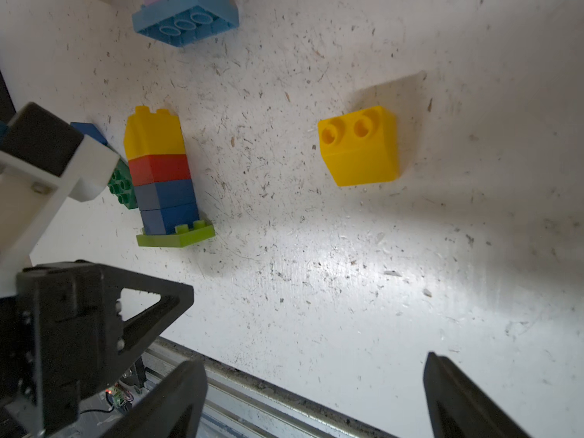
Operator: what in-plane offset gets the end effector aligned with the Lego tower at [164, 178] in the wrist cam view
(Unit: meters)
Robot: 0.114 m to the left, 0.030 m up
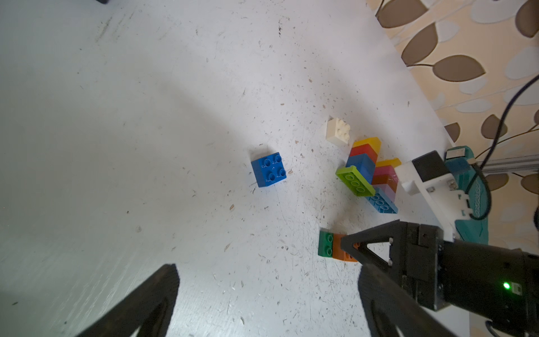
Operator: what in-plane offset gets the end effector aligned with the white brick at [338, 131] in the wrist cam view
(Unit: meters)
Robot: 0.109 m to the right, 0.005 m up
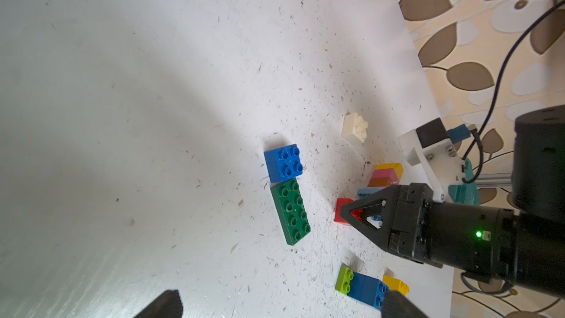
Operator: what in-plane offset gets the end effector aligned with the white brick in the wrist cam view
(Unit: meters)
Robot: 0.106 m to the right, 0.020 m up
